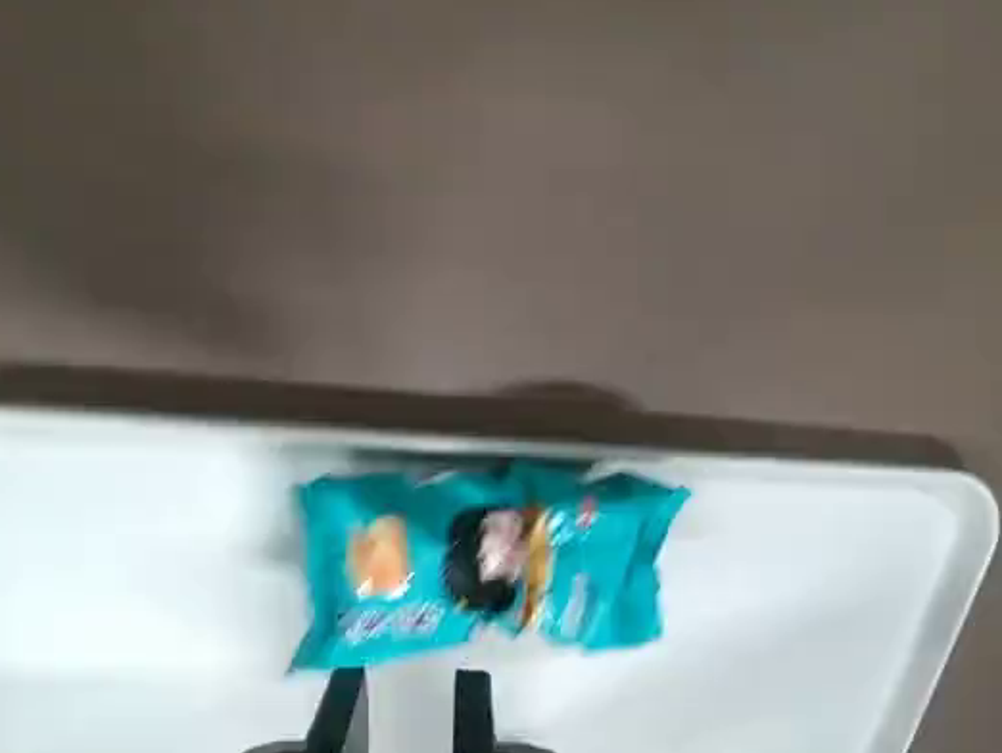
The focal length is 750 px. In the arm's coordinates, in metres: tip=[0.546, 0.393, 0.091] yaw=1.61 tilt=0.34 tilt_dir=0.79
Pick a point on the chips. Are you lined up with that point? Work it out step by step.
Chips: pixel (480, 567)
Spot straight below the gripper: (380, 582)
Gap right in the image ≈ 0.028 m
Gap up in the image ≈ 0.001 m
Image right, in the arm's axes = (cos(yaw), sin(yaw)) = (cos(1.61), sin(1.61)) = (-0.039, 0.999)
Image up, in the arm's axes = (-sin(yaw), cos(yaw)) = (-0.999, -0.039)
Move = gap right × image right + gap up × image up = 0.028 × (-0.039, 0.999) + 0.001 × (-0.999, -0.039) = (-0.002, 0.028) m
Target = tip + move = (0.546, 0.393) + (-0.002, 0.028) = (0.544, 0.421) m
Distance to move = √((-0.002)² + 0.028²) = 0.028 m
Lined up (within 0.02 m)? 0.028 ≥ 0.02, so no
